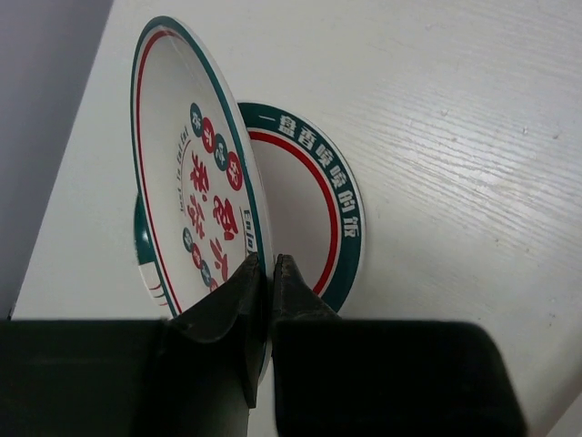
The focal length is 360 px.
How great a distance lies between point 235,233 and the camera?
181mm

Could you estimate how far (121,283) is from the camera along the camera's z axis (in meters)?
0.349

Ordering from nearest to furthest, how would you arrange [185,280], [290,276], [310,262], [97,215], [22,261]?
[290,276] < [185,280] < [310,262] < [97,215] < [22,261]

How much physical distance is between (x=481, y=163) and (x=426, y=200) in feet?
0.137

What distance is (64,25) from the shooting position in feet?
1.178

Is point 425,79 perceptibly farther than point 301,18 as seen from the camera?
No

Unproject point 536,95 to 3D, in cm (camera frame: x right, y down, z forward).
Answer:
(15.8, -7.9, 22.1)

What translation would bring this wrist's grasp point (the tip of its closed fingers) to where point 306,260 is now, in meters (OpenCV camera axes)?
(0.022, 0.012, 0.119)

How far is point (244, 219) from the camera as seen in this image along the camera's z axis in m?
0.166

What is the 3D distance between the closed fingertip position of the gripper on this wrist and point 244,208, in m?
0.029

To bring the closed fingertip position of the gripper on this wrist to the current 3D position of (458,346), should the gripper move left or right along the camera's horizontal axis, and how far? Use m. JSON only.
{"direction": "right", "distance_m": 0.021}

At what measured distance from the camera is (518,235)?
0.227 m

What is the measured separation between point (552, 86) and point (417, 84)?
79mm

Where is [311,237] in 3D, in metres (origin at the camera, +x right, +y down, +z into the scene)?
(0.020, 0.011, 0.267)

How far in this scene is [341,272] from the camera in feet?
0.831

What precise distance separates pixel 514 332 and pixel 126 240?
327 mm

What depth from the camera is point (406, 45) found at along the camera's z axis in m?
0.247

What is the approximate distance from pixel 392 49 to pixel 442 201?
0.113 m

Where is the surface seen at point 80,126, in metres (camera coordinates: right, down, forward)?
(-0.209, -0.098, 0.363)

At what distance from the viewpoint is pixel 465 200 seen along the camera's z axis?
238 mm

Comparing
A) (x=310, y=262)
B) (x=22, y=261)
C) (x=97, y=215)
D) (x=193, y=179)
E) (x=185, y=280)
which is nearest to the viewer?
(x=193, y=179)

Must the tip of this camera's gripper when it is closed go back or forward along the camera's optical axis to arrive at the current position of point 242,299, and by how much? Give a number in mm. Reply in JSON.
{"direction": "back", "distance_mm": 56}

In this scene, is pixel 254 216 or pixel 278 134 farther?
pixel 278 134

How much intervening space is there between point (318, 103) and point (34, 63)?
29.8cm

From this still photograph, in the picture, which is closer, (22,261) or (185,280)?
(185,280)

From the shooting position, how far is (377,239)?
10.22 inches

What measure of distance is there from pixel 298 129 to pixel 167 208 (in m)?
0.108
